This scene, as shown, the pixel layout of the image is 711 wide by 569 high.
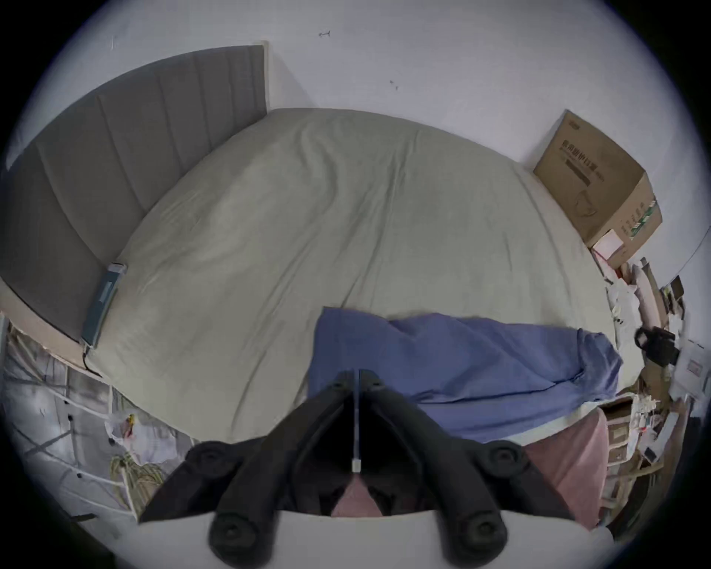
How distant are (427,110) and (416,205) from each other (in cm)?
78.8

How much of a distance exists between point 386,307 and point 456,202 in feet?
1.054

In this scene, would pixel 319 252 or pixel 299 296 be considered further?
pixel 319 252

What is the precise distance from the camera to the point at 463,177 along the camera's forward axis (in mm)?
502

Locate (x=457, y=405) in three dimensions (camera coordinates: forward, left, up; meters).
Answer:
(0.206, -0.121, -0.143)

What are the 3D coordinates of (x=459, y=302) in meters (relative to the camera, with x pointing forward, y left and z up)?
(0.282, -0.151, -0.025)

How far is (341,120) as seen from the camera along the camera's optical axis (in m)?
0.644

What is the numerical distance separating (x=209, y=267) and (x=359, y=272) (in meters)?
0.221

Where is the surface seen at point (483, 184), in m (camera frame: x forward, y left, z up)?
(0.507, -0.380, 0.301)

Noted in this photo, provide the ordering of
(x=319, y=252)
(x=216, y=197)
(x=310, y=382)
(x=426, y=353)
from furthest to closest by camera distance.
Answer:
(x=216, y=197), (x=319, y=252), (x=426, y=353), (x=310, y=382)

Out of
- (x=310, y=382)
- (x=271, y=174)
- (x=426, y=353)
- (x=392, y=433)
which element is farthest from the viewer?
(x=271, y=174)

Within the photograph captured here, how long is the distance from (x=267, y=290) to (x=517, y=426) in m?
0.389

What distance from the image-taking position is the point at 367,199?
0.373 metres

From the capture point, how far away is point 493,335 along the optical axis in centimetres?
25.8

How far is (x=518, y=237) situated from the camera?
1.305 feet

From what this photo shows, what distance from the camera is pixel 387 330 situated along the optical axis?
24.5 cm

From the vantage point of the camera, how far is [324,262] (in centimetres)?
28.8

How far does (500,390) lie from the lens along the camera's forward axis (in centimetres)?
21.7

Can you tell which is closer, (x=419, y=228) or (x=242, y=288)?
(x=242, y=288)

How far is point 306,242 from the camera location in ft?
0.992

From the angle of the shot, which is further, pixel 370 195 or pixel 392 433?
pixel 370 195

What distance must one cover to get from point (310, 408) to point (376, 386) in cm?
3.1

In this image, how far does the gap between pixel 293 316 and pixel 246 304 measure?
0.211ft
